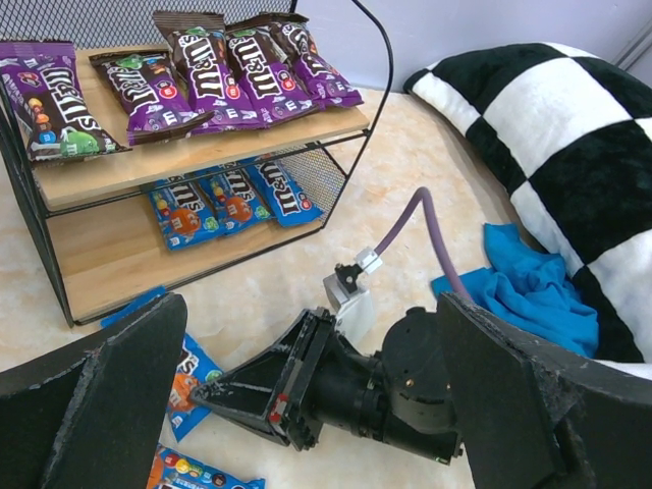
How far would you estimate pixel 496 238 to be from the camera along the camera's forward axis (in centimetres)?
63.3

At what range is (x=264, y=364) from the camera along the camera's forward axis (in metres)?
0.356

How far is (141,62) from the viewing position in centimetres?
34.5

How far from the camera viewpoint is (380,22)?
0.725m

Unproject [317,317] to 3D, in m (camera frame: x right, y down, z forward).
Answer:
(-0.007, 0.057, 0.347)

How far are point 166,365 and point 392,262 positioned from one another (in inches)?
17.70

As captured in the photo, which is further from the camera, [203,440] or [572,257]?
[572,257]

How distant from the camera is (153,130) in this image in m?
0.291

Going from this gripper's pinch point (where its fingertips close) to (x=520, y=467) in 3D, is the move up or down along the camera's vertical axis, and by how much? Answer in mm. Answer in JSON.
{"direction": "down", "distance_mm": 27}

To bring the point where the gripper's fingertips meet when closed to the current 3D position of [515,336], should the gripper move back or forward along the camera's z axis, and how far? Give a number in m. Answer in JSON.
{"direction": "back", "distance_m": 0.046}

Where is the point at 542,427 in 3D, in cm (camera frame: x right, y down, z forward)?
(4.1, 3.5, 8.4)

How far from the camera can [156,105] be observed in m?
0.298

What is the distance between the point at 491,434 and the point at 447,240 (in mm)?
526

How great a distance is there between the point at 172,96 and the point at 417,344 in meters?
0.232

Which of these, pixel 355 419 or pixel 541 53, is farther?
pixel 541 53

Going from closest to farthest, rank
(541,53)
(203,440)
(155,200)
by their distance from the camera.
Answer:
(203,440) → (155,200) → (541,53)

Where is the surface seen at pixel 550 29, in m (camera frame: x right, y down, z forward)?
(0.411, -0.395, 0.815)

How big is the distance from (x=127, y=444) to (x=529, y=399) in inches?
3.51

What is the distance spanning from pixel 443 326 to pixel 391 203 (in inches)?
19.23

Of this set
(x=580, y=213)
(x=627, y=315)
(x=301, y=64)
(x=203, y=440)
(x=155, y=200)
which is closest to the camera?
(x=203, y=440)

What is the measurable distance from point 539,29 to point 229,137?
725 mm

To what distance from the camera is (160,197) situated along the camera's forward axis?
1.492ft

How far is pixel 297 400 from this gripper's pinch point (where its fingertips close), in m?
0.182

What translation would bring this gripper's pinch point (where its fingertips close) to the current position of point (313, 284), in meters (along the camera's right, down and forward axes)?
(-0.010, 0.026, 0.350)

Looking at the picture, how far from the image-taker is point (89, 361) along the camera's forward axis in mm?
86

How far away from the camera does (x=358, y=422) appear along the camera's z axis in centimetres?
31.4

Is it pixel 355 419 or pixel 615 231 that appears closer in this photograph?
pixel 355 419
